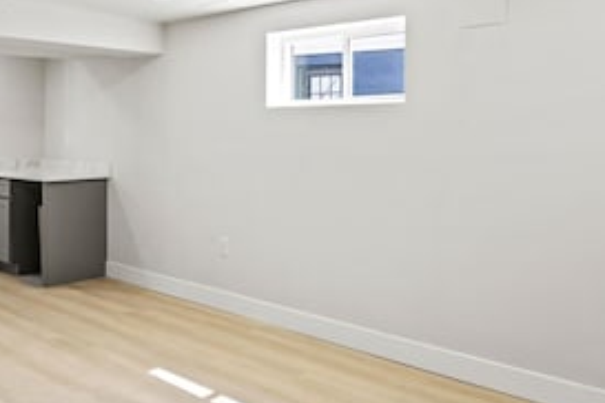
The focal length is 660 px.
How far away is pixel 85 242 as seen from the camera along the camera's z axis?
17.8 feet

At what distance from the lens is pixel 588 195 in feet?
10.7

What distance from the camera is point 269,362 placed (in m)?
3.78

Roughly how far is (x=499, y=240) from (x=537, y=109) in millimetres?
673

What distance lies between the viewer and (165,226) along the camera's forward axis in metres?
5.17

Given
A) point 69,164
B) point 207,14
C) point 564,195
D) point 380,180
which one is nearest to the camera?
point 564,195

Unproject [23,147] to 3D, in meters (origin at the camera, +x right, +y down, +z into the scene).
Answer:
(-2.67, -0.52, 5.98)

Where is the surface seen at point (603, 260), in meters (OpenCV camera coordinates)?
(1.33, 0.25, 3.25)

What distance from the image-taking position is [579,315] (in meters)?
3.33

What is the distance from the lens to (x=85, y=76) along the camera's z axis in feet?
18.7

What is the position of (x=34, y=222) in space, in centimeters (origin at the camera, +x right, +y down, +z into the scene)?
(-233, 18, 550)

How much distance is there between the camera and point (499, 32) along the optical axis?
3451 mm

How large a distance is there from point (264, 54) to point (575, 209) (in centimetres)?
215

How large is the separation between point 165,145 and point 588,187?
3.05m

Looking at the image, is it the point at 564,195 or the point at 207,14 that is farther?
the point at 207,14

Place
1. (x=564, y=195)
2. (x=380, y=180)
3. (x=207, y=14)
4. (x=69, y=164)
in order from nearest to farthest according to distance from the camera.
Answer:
(x=564, y=195), (x=380, y=180), (x=207, y=14), (x=69, y=164)

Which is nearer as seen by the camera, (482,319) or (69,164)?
(482,319)

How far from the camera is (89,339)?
13.0 feet

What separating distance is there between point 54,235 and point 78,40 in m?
1.68

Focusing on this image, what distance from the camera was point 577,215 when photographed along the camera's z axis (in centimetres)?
330

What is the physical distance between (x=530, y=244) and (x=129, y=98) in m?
3.36

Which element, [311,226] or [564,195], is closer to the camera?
[564,195]

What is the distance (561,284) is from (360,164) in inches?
48.7
